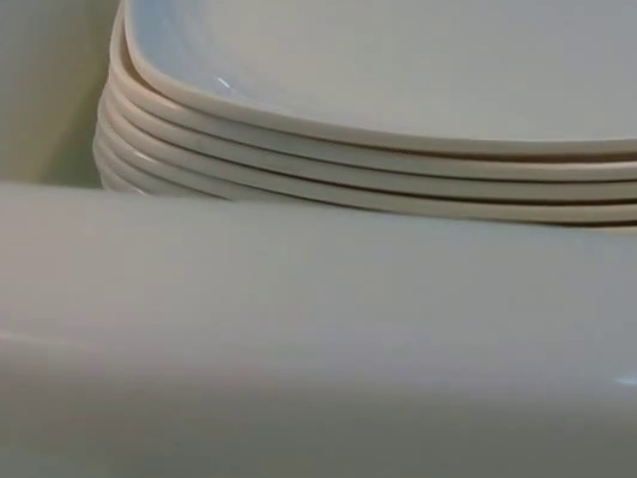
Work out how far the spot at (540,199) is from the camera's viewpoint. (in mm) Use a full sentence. The camera depth at the spot at (540,199) is 289 millimetres.
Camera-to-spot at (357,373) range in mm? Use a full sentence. From the viewpoint of this photo, the spot at (357,373) is 102 millimetres away.
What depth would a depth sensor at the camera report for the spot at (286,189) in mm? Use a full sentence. The estimated depth of the spot at (286,189) from the camera is 297 millimetres.
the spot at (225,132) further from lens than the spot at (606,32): No
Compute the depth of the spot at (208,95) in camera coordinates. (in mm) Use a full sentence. From the viewpoint of this photo, the spot at (208,95) is 285 millimetres away.
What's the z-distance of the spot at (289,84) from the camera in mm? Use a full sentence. The photo places the spot at (289,84) at a depth of 319 millimetres.
